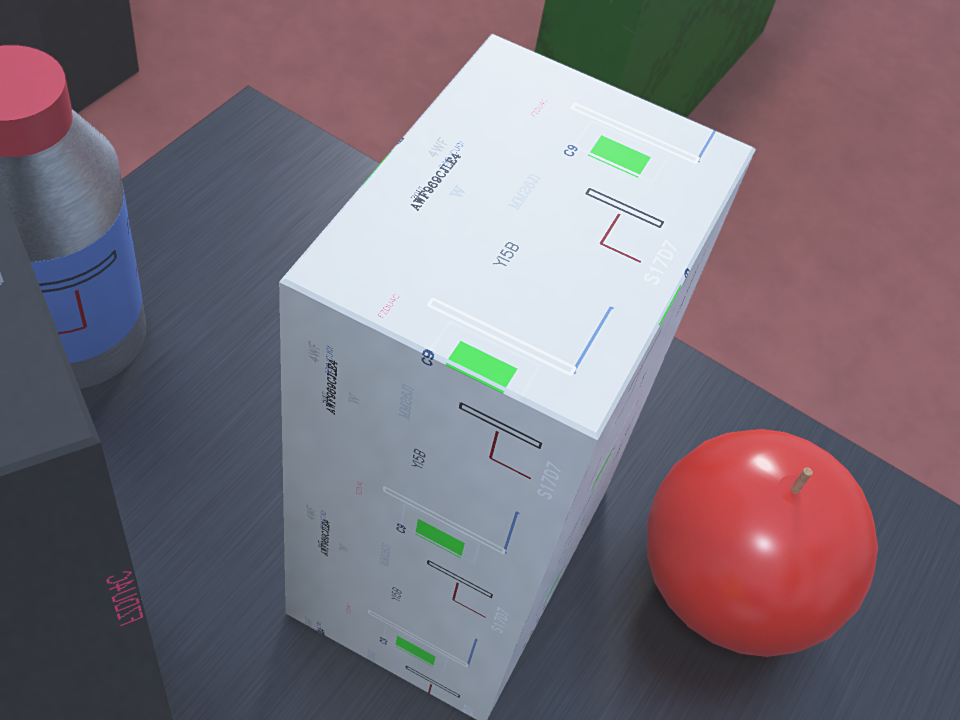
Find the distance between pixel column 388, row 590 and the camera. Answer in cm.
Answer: 29.5 centimeters
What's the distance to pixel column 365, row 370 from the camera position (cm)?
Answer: 22.6 centimeters
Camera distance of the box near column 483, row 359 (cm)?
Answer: 21.2 centimeters
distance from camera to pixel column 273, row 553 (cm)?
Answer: 35.3 centimeters
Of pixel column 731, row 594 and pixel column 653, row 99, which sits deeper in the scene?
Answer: pixel column 653, row 99
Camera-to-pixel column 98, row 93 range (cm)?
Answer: 160.5 centimeters
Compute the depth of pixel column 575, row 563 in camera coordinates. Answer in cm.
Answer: 36.5 centimeters
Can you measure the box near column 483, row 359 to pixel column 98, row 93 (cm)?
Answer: 153.8 centimeters
